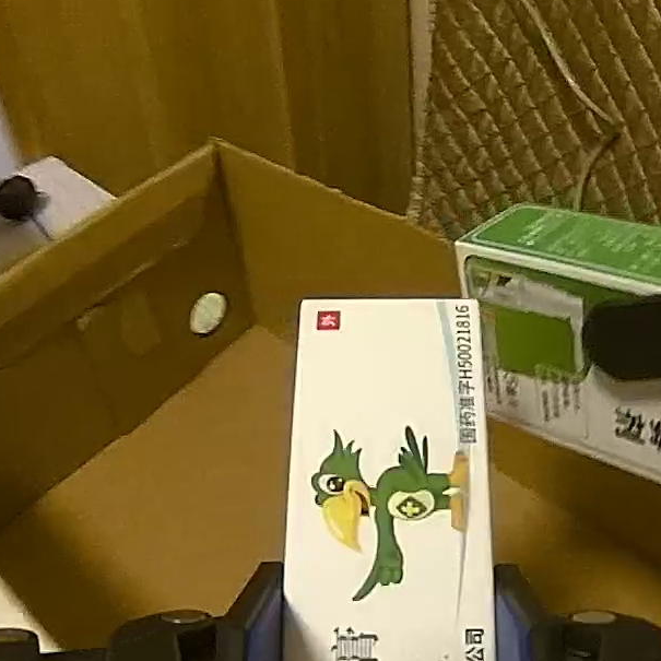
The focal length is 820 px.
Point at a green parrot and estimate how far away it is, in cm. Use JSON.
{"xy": [410, 493], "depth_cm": 14.2}
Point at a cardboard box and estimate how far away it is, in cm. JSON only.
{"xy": [107, 448], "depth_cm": 42.6}
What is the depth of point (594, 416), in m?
0.18
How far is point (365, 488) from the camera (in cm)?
14.3
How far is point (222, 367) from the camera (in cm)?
46.3
